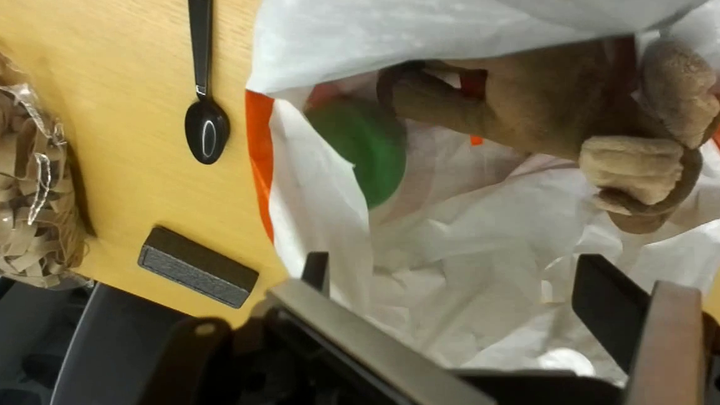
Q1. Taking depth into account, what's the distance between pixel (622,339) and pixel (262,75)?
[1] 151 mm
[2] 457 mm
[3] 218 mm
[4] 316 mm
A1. [1]

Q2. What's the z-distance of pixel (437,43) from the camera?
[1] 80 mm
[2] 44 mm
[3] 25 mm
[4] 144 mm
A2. [4]

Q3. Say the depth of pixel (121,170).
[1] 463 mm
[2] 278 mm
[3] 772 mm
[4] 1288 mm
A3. [1]

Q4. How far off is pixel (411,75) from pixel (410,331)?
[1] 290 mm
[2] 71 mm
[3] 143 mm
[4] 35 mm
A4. [3]

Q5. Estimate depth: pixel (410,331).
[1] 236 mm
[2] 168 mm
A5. [1]

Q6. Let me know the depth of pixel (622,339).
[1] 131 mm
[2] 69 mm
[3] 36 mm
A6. [1]

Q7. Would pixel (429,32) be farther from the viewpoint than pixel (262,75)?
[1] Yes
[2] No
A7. [2]

